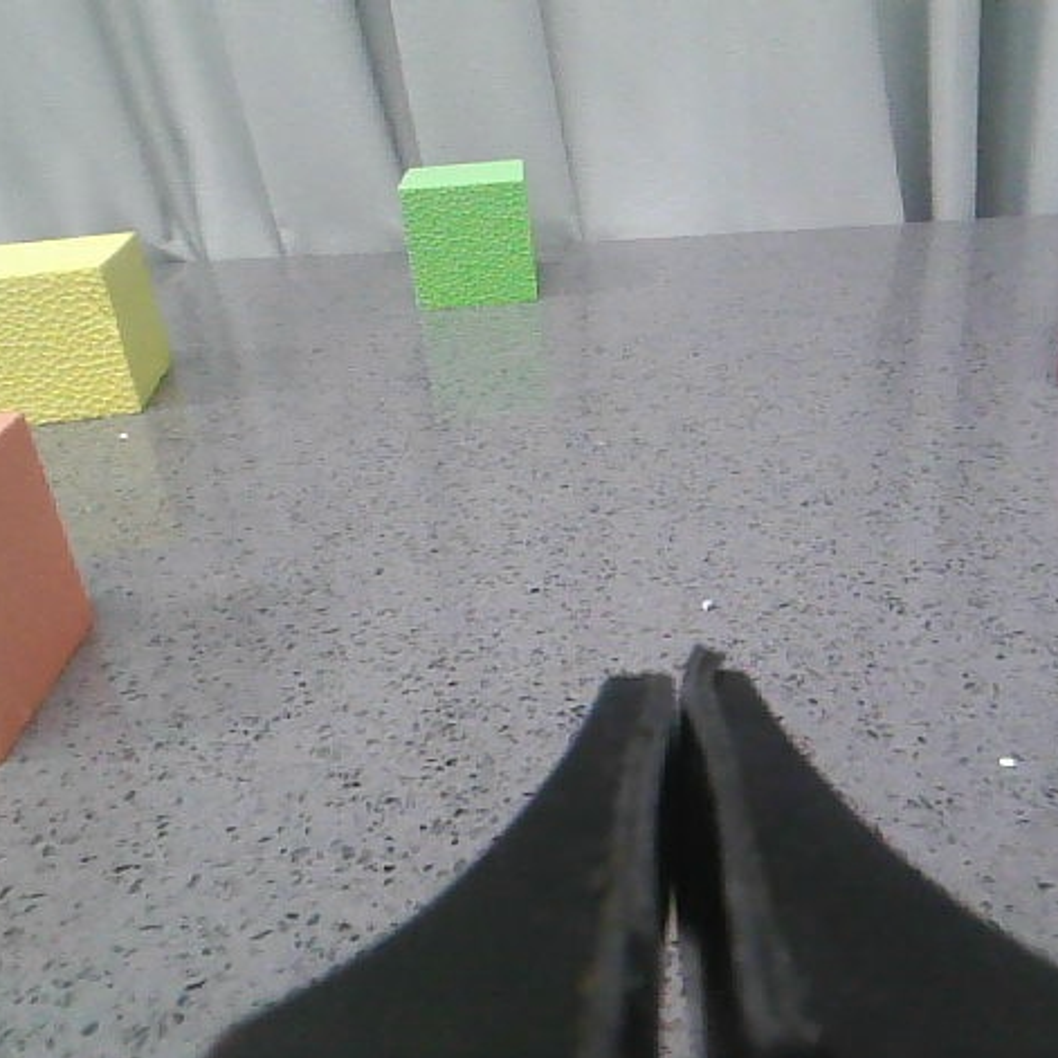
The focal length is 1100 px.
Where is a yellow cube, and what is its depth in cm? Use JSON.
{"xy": [59, 338], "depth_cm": 42.7}
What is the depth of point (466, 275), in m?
0.549
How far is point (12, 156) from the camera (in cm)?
66.4
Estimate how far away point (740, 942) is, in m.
0.072
